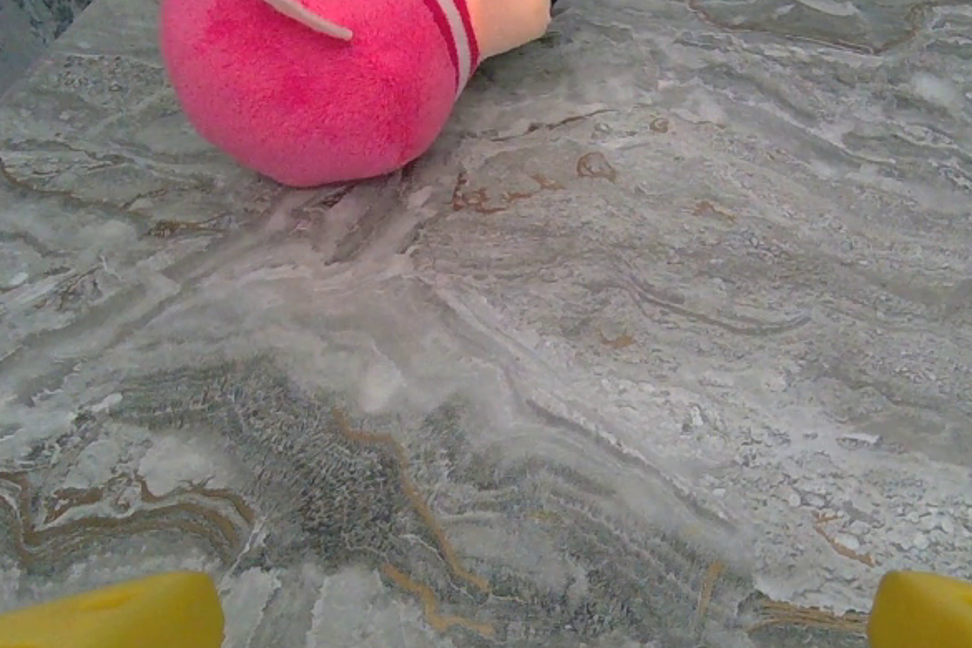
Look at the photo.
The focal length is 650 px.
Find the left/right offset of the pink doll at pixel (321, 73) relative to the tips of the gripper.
Just about 6.1 centimeters left.
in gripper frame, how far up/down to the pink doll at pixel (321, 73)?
It's 6.7 centimeters up.
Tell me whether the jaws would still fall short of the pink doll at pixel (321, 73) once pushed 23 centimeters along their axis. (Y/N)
N
